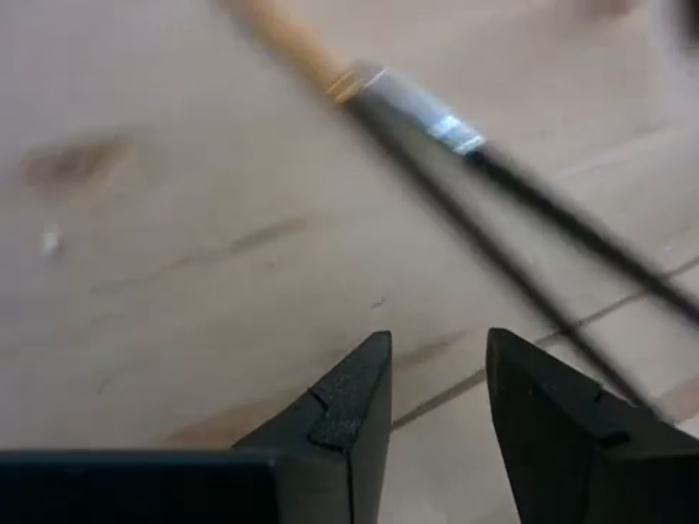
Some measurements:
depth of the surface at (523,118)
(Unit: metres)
~0.122 metres
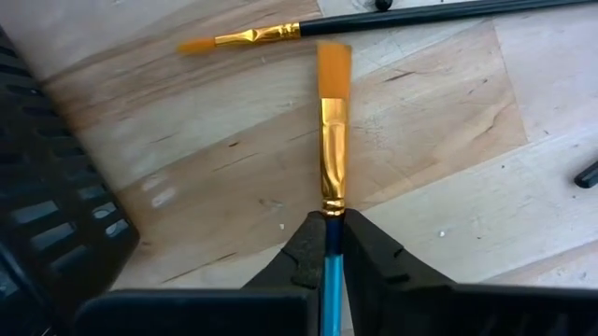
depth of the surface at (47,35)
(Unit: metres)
~0.089 metres
